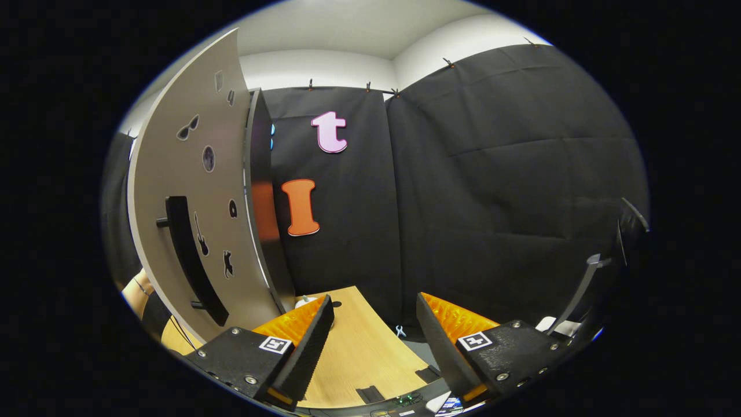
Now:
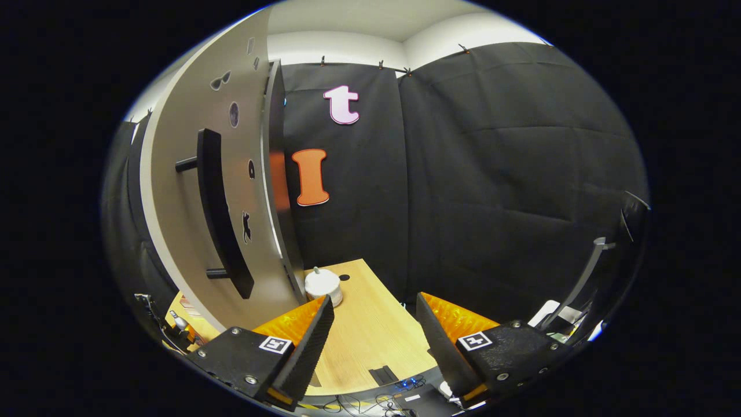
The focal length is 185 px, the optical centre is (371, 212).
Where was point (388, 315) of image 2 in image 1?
[378, 342]
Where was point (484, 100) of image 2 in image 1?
[470, 119]
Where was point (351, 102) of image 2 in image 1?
[338, 129]
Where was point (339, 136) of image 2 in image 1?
[328, 165]
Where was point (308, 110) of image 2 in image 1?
[296, 138]
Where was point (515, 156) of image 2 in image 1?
[503, 176]
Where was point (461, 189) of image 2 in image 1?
[450, 214]
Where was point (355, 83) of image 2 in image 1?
[342, 108]
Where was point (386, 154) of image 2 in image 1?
[375, 182]
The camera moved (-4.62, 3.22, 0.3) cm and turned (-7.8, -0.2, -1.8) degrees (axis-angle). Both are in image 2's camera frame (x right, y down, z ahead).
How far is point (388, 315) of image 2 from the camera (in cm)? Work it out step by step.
In image 1: (378, 342)
Lens distortion: too large to triangulate
Depth ≈ 53.4 cm
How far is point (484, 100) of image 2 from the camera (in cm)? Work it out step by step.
In image 1: (470, 119)
Lens distortion: too large to triangulate
Depth ≈ 47.7 cm
